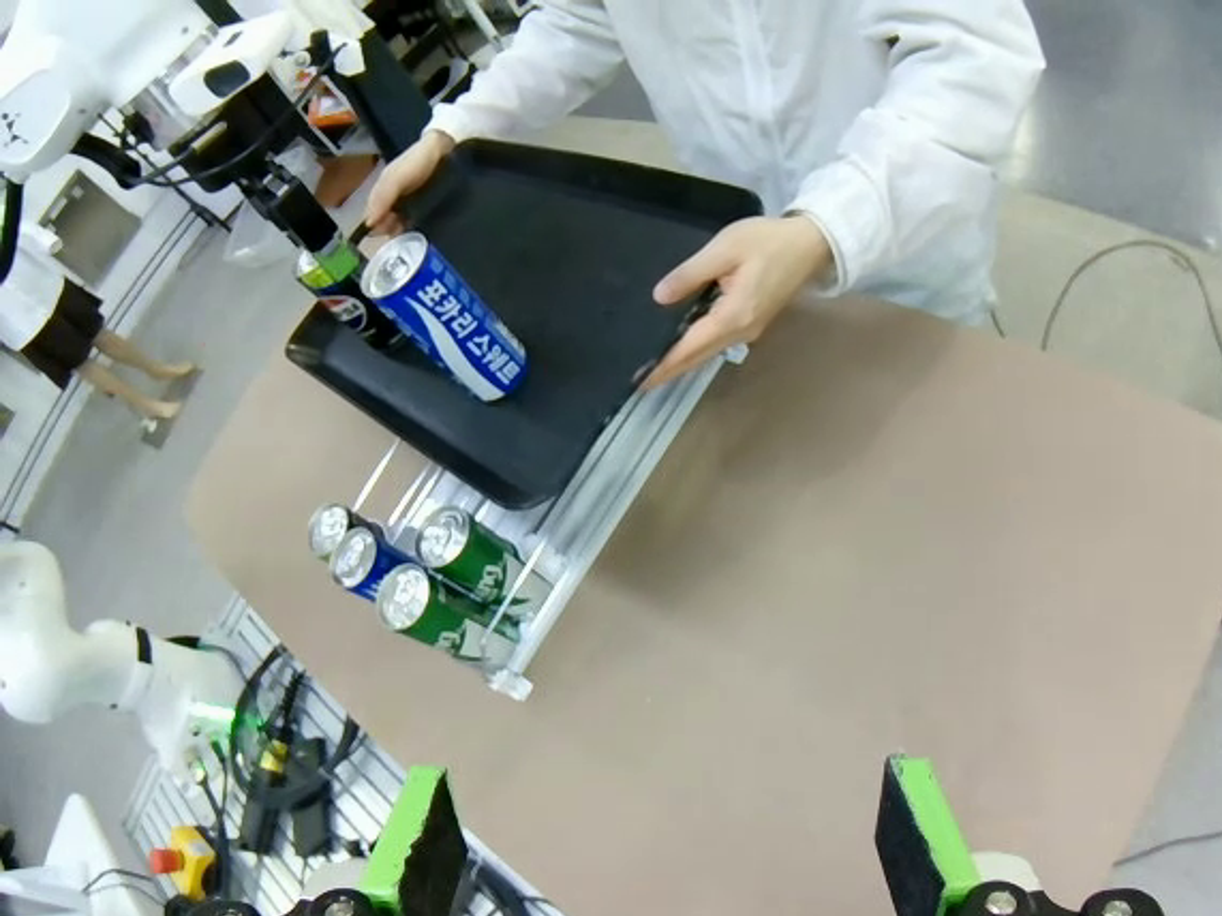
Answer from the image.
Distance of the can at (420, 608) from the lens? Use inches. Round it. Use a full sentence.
The camera sees the can at (420, 608) at a depth of 22 in.

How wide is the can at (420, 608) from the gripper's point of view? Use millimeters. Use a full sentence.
From the image, the width of the can at (420, 608) is estimated at 46 mm.

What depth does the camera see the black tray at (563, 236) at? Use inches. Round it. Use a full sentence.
From the lens, the black tray at (563, 236) is about 24 in away.

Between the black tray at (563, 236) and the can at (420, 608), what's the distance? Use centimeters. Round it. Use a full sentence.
The black tray at (563, 236) and the can at (420, 608) sit about 33 cm from each other.

